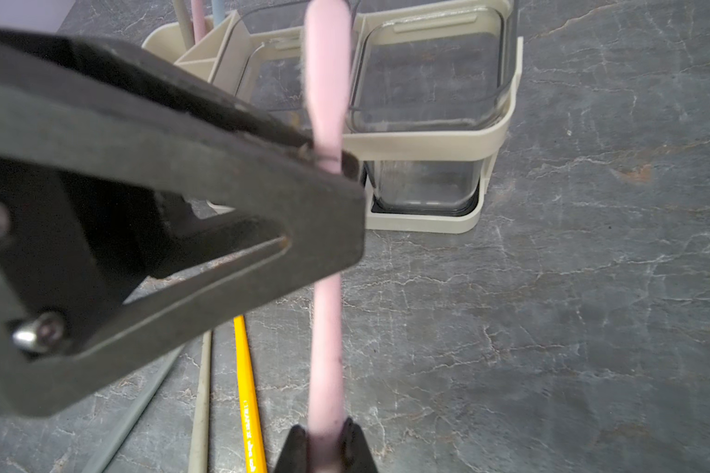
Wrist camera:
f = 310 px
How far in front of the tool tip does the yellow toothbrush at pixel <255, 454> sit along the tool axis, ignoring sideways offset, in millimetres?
Roughly 72 millimetres ahead of the tips.

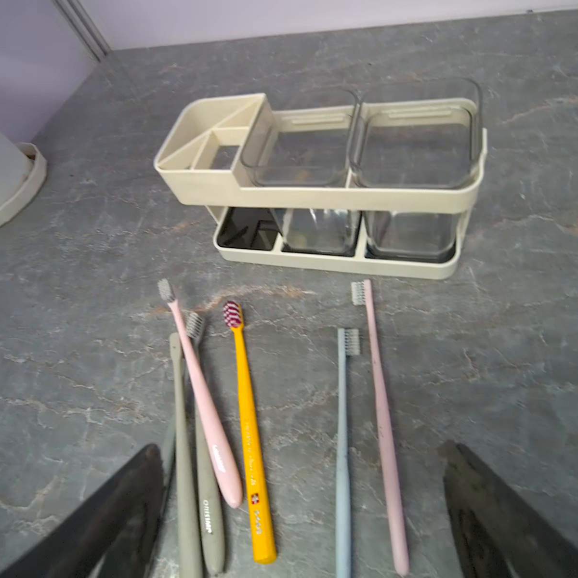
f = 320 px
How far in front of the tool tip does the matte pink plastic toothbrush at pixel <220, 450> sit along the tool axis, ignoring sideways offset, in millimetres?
Roughly 100 millimetres ahead of the tips.

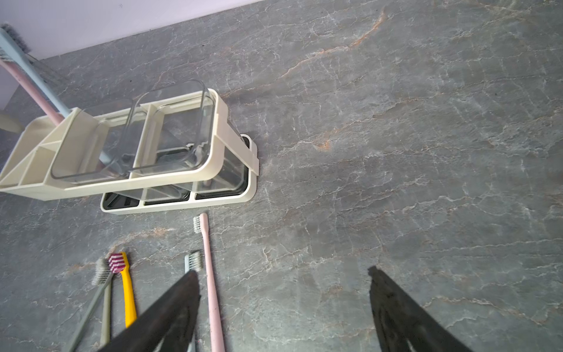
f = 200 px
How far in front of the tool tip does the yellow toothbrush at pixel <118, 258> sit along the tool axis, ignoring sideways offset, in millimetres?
Roughly 112 millimetres ahead of the tips.

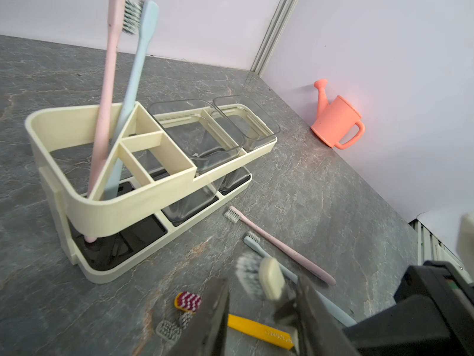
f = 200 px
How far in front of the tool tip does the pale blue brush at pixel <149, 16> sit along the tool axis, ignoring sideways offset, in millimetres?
Roughly 117 millimetres ahead of the tips.

